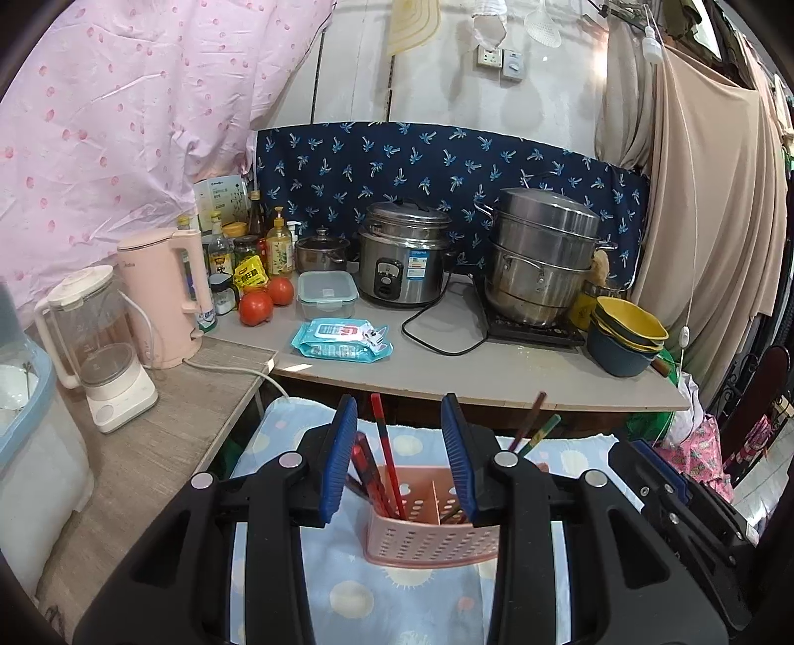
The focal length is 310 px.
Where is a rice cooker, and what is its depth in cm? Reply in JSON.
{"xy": [403, 236], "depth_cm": 73.4}
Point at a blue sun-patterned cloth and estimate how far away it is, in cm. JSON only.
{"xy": [321, 171], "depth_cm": 93.7}
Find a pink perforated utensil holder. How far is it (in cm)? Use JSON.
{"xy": [420, 543], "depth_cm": 23.9}
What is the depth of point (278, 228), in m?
0.852
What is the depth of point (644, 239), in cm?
79.2
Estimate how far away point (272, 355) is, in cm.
54.8
